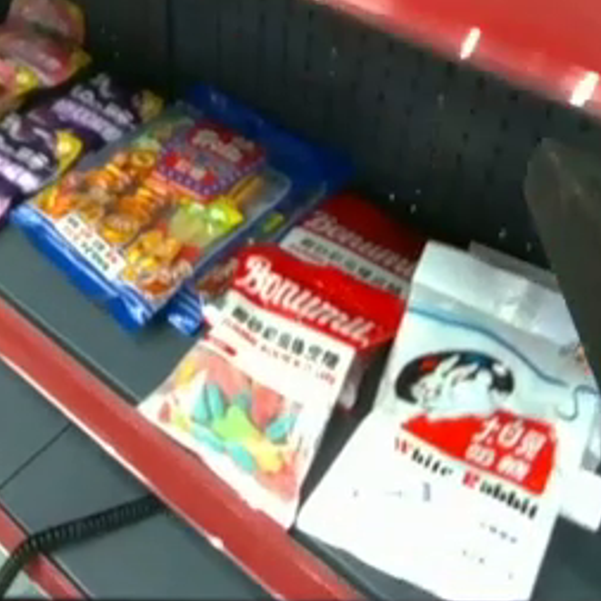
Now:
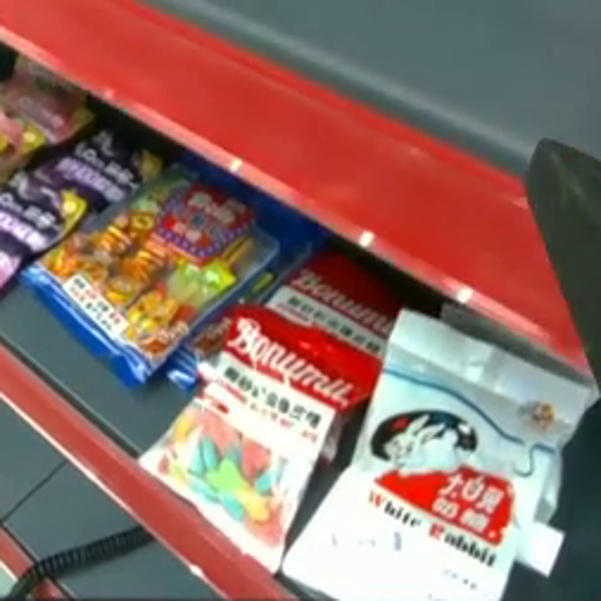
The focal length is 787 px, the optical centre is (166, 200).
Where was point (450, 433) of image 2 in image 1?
[483, 374]
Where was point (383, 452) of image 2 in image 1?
[409, 395]
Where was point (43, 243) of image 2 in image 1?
[36, 184]
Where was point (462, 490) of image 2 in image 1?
[498, 435]
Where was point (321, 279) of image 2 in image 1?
[336, 220]
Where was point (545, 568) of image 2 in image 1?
[593, 522]
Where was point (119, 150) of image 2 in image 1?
[119, 92]
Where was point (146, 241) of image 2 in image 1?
[146, 178]
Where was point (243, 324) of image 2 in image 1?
[252, 261]
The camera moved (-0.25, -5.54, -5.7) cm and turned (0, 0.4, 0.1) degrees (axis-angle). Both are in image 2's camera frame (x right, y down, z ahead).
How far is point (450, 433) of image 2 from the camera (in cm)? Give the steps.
In image 1: (483, 374)
Lens distortion: small
With the camera's turn undone = (483, 374) rotated by (0, -0.4, -0.1) degrees = (477, 373)
Shift in y = 373 − 433 = -60 px
Pixels from centre = 373 − 200 = 173 px
Depth = (focal length × move down − pixels from centre × move ahead) / shift = (787 × (-5.54) − 173 × (-5.7)) / (-60) = (-4359.98 − (-986.1)) / (-60) = -3373.88 / (-60) = 56.2 cm
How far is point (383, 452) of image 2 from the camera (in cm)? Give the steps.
In image 1: (409, 395)
Lens distortion: small
With the camera's turn undone = (409, 395) rotated by (0, -0.4, -0.1) degrees = (403, 394)
Shift in y = 394 − 452 = -58 px
Pixels from centre = 394 − 200 = 194 px
Depth = (focal length × move down − pixels from centre × move ahead) / shift = (787 × (-5.54) − 194 × (-5.7)) / (-58) = (-4359.98 − (-1105.8)) / (-58) = -3254.18 / (-58) = 56.1 cm
